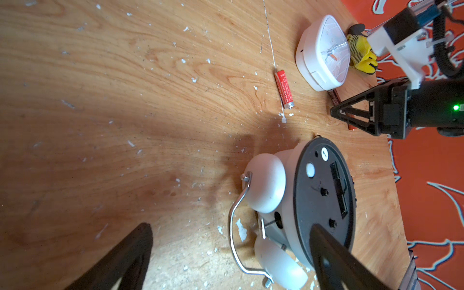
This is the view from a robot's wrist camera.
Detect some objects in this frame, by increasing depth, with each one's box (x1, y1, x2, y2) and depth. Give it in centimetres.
1. red battery: [275, 70, 294, 109], 21.8 cm
2. white plastic clock: [296, 15, 350, 91], 25.1 cm
3. yellow black glove: [347, 24, 378, 75], 46.0 cm

